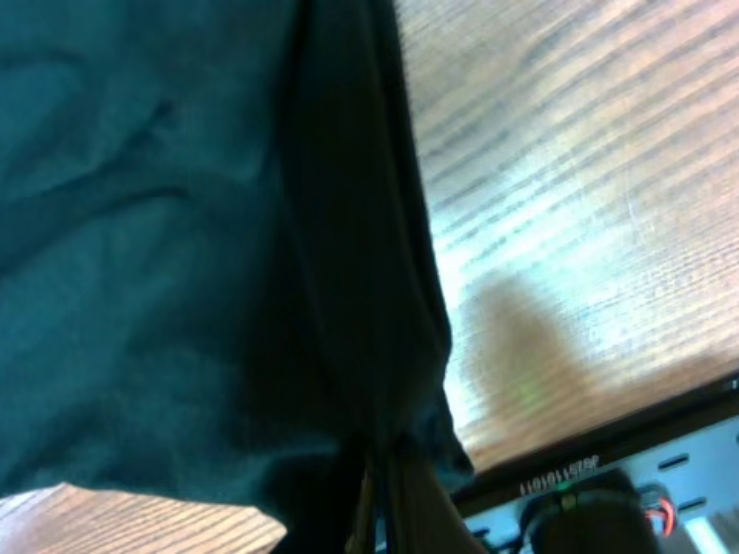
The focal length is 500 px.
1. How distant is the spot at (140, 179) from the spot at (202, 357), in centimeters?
About 9.1cm.
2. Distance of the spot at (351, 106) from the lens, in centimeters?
About 18.8cm.
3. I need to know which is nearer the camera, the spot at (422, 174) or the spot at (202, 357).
The spot at (422, 174).
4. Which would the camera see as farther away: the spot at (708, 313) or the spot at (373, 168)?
The spot at (708, 313).
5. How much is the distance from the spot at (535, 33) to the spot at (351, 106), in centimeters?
About 7.2cm.
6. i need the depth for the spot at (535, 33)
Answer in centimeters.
About 17.9cm.
